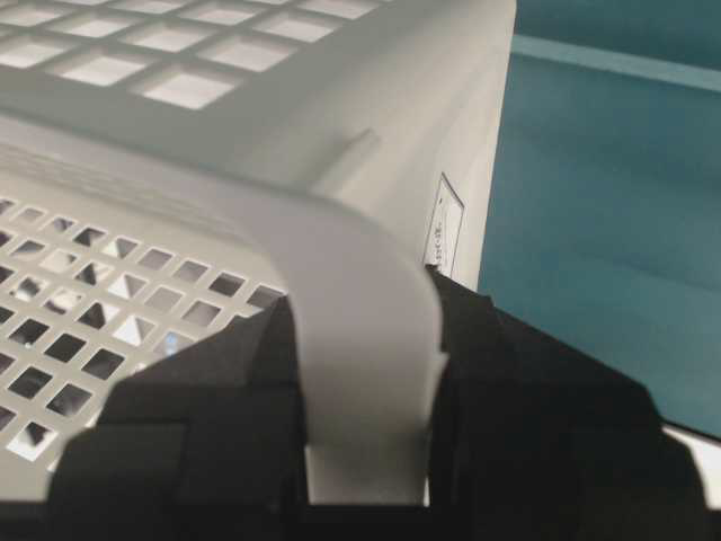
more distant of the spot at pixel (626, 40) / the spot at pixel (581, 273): The spot at pixel (581, 273)
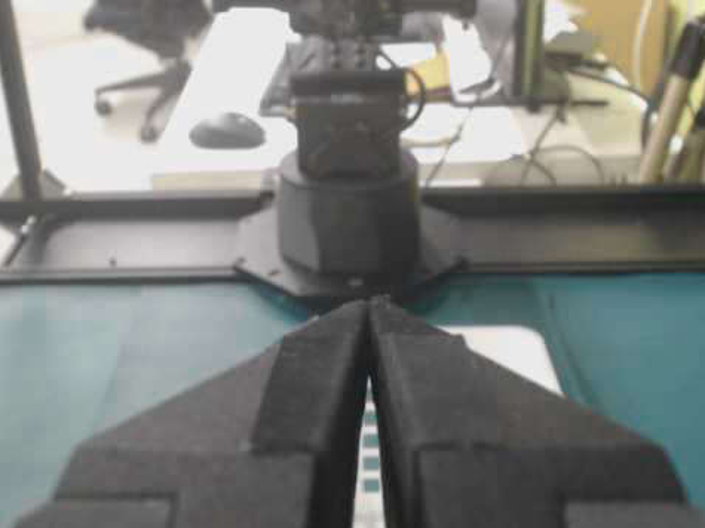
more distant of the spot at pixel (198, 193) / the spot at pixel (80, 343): The spot at pixel (198, 193)
